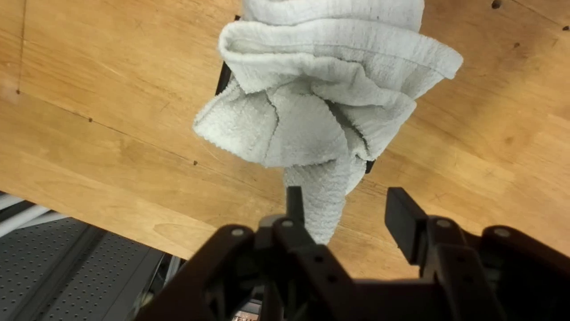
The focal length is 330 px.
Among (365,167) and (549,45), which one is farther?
(549,45)

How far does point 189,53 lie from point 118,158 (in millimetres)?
164

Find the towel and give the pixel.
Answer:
[307,97]

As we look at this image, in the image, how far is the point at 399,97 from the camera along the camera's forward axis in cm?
21.1

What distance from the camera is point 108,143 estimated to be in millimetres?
406

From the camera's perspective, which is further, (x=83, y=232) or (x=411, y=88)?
(x=83, y=232)

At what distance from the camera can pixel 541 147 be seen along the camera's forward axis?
1.260 ft

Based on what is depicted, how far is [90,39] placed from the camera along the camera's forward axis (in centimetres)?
36.1

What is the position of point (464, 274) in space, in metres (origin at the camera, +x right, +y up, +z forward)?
(0.049, -0.031, 0.090)

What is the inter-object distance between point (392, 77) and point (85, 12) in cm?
33.3

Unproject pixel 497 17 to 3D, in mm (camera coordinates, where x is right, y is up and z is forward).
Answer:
(215, 149, 334)

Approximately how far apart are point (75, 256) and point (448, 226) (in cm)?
112.0

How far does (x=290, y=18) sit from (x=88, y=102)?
0.307 meters

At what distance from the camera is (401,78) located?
0.214 metres

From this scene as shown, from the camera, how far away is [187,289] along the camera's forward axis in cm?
9.0

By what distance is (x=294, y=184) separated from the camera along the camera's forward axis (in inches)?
8.83

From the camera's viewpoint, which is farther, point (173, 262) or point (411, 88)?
point (173, 262)

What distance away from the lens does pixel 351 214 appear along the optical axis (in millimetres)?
430
